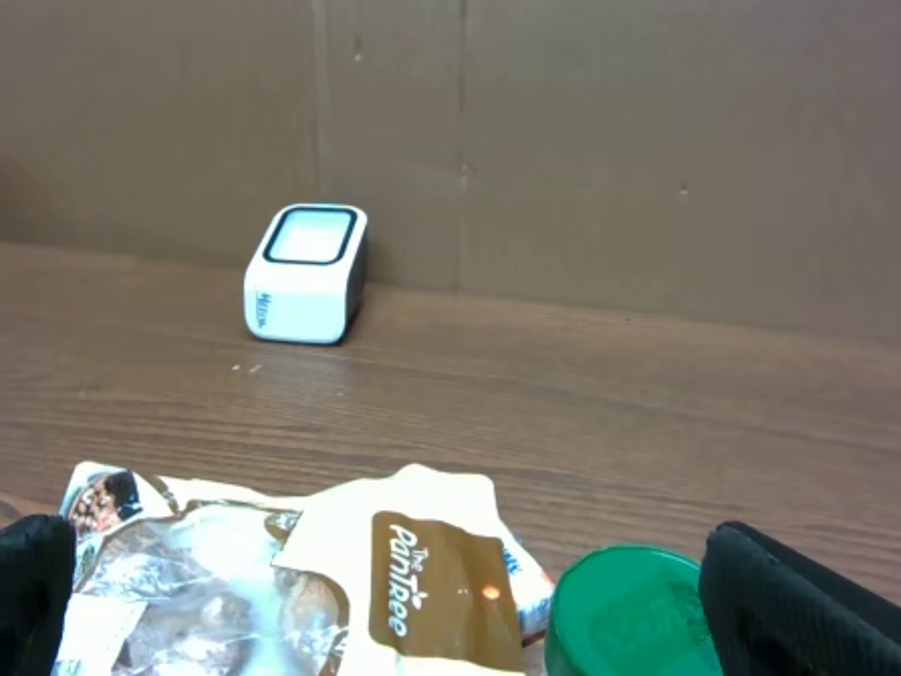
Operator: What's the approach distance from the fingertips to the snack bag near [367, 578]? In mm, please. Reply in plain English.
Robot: Approx. 132 millimetres.
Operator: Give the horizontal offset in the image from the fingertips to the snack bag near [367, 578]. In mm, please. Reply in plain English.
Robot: About 11 millimetres to the left.
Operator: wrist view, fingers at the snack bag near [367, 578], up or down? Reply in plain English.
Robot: Go down to aim at the snack bag near [367, 578].
